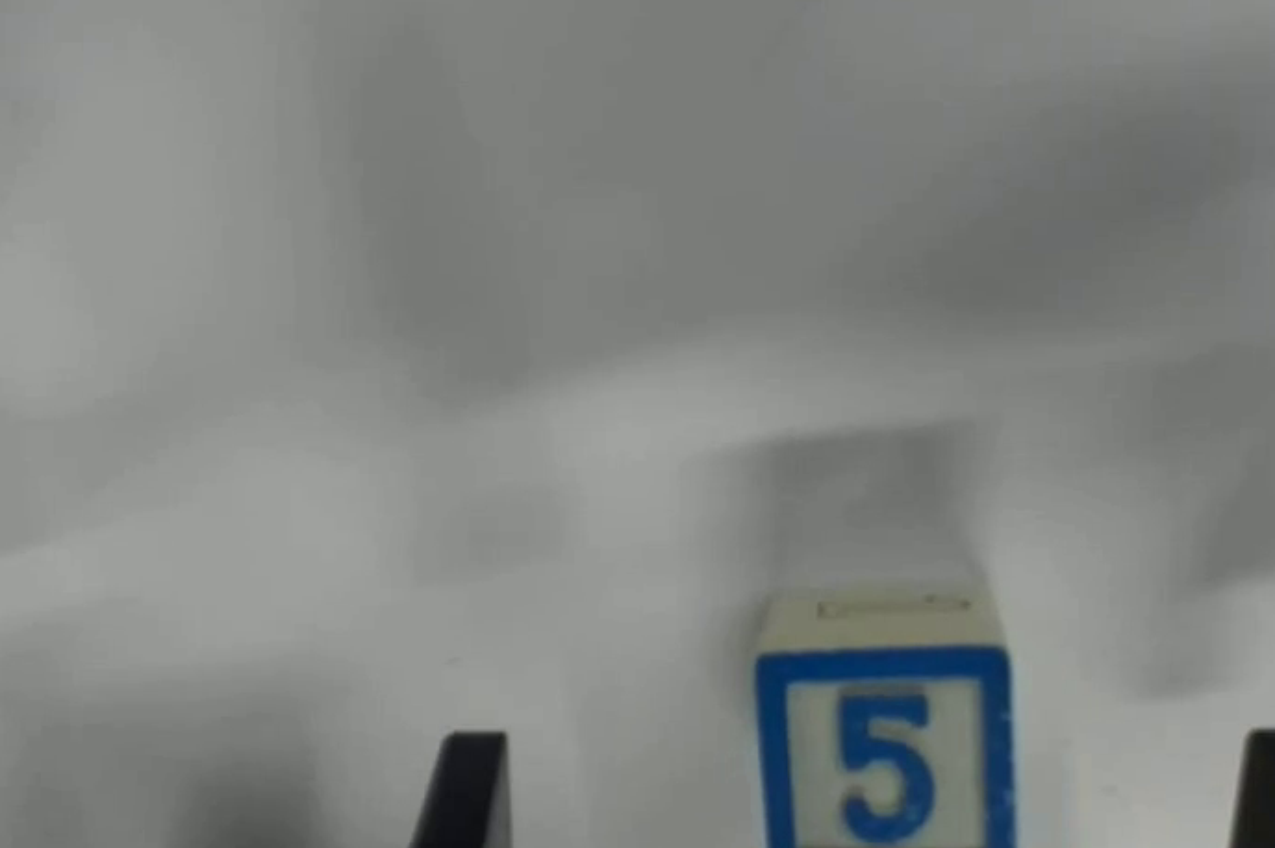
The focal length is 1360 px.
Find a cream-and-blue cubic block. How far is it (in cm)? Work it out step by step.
Position in the image: (884, 661)
Edges: (759, 739), (1013, 732)
Size in pixels = √((1013 − 759)² + (739 − 732)²) = 254 px
True size ≈ 2.9 cm
Distance from the camera = focal length × true size ÷ size in pixels = 1360 × 2.9 ÷ 254 = 15.5 cm
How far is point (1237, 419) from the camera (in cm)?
17.2
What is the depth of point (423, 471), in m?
0.195
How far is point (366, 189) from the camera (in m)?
0.186
